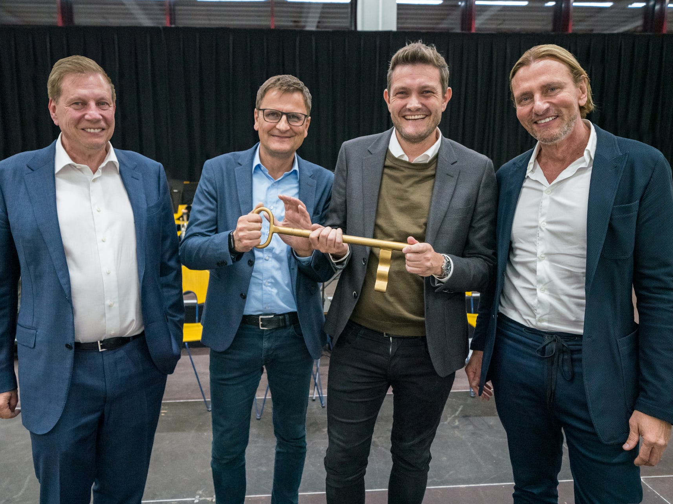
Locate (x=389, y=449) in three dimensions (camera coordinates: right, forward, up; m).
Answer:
(0.31, 2.98, -1.18)

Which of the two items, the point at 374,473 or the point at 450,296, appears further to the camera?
the point at 374,473

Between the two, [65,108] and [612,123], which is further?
[612,123]

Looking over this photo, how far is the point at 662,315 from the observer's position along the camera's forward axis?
149 centimetres

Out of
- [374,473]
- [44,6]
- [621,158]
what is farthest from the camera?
[44,6]

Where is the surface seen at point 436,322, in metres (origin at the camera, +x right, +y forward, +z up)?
(0.35, 1.74, -0.24)

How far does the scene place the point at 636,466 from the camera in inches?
61.6

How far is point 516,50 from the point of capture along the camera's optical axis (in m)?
9.48

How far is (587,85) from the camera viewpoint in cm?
169

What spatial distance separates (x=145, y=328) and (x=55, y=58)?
30.3ft

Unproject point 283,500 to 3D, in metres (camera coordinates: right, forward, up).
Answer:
(-0.22, 2.03, -1.01)

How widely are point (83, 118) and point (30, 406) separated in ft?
3.00

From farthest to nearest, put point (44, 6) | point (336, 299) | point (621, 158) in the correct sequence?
1. point (44, 6)
2. point (336, 299)
3. point (621, 158)

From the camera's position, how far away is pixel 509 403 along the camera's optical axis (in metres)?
1.71

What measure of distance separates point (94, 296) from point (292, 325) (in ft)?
2.34

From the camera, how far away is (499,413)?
178 centimetres

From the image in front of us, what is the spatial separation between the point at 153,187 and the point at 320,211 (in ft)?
2.07

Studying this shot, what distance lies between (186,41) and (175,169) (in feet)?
7.64

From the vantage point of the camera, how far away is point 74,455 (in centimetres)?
157

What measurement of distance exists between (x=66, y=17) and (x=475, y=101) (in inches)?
307

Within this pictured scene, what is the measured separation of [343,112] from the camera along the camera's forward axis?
9.57 metres

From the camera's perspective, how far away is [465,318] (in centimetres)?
185
